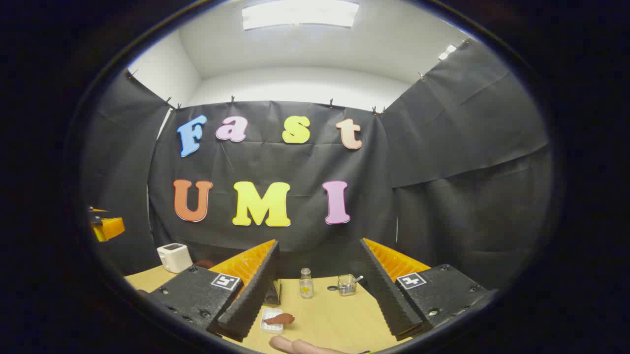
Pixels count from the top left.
Tell me if the point at pixel (272, 292) is beyond 69 centimetres from the camera.

no

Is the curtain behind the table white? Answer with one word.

No

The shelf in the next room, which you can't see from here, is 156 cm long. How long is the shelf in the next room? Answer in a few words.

156 cm long

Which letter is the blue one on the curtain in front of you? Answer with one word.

F

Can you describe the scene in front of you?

You are facing a light wooden table with a small clear bottle, a glass container, a reddish-brown item and a white appliance on it. Behind the table hang dark curtains with colorful decorations, and part of a person's hand shows at the bottom of the view.

